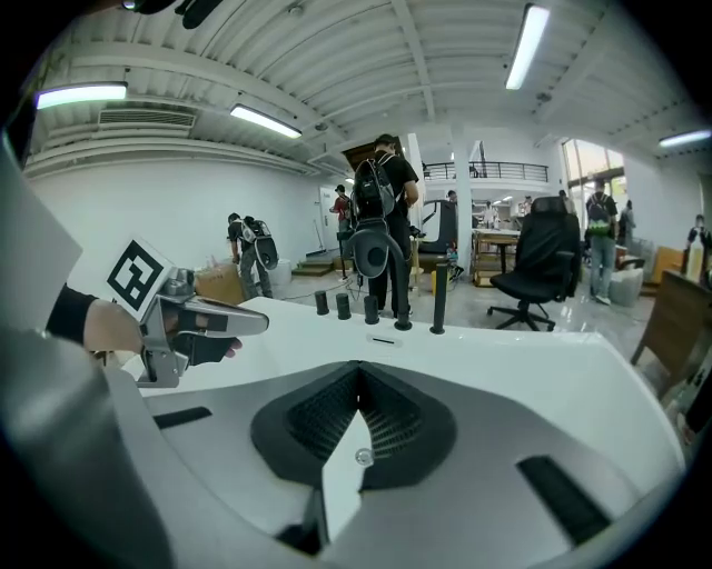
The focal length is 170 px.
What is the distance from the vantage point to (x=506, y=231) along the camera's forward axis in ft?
6.428

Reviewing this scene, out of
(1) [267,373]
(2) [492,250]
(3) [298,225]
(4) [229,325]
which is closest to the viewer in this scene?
(4) [229,325]

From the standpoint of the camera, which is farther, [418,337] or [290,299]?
[290,299]

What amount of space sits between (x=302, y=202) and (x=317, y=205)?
0.590 meters

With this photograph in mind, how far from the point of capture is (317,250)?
466.6 cm

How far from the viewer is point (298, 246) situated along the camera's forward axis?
4.037 metres

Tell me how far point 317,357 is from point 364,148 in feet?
13.212

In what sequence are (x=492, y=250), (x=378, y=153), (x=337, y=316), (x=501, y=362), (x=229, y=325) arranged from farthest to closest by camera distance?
1. (x=492, y=250)
2. (x=378, y=153)
3. (x=337, y=316)
4. (x=501, y=362)
5. (x=229, y=325)

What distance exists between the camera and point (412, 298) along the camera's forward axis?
201.1 centimetres

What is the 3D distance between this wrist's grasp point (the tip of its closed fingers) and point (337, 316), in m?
0.480

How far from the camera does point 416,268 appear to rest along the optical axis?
6.737 feet

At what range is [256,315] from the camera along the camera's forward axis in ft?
0.643

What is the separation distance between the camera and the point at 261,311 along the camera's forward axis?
2.274ft

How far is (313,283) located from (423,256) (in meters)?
2.069

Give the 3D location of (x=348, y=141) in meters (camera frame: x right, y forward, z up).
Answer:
(-0.161, 2.664, 2.666)

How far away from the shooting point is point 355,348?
1.736ft

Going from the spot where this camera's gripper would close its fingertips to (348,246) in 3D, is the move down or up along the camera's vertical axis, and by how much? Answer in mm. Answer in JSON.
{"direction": "up", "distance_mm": 159}

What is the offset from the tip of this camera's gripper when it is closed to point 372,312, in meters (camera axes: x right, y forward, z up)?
(0.052, 0.392, -0.042)

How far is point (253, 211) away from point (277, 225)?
0.628 metres

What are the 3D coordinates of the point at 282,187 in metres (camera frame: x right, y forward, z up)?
(-1.745, 3.421, 2.187)

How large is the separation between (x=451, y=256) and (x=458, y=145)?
6.154 ft

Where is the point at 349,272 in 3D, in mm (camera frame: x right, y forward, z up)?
(-147, 3347, 168)

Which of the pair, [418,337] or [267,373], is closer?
[418,337]

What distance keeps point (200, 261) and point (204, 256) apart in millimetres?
108

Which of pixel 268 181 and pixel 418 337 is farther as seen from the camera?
pixel 268 181

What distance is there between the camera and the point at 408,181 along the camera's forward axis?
1104mm

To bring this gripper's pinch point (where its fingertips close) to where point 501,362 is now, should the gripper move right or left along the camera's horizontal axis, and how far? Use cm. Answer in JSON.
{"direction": "right", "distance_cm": 38.8}
